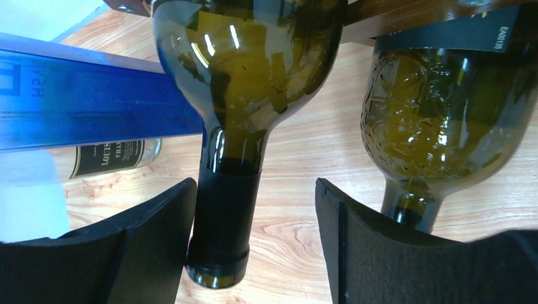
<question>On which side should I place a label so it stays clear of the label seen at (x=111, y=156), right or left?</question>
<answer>right</answer>
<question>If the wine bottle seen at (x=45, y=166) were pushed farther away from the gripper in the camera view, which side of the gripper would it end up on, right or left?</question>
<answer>left</answer>
